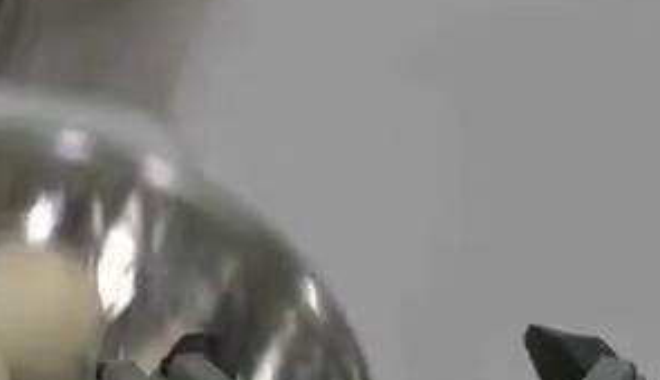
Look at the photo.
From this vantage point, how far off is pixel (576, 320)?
47.5 cm

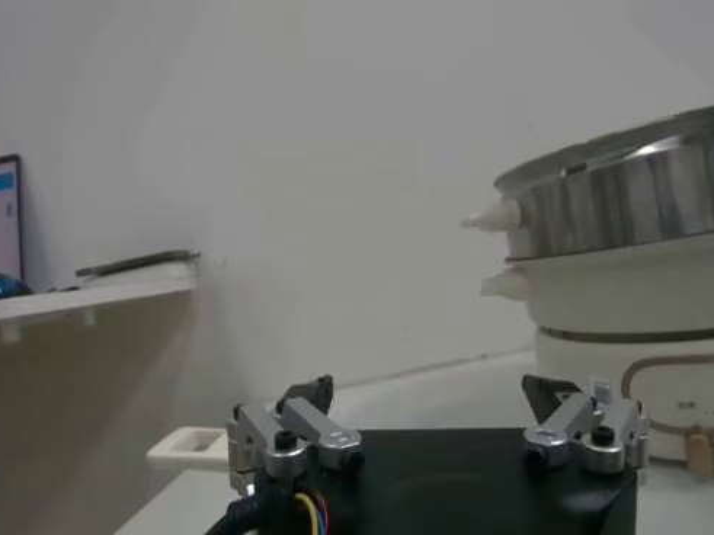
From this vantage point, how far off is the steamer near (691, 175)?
26.0 cm

